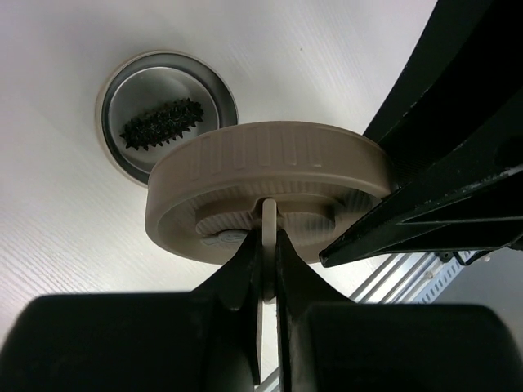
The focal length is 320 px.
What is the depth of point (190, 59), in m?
0.274
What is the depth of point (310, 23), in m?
0.337
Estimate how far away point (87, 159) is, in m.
0.280
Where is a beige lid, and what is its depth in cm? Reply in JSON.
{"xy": [325, 175], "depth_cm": 10.0}
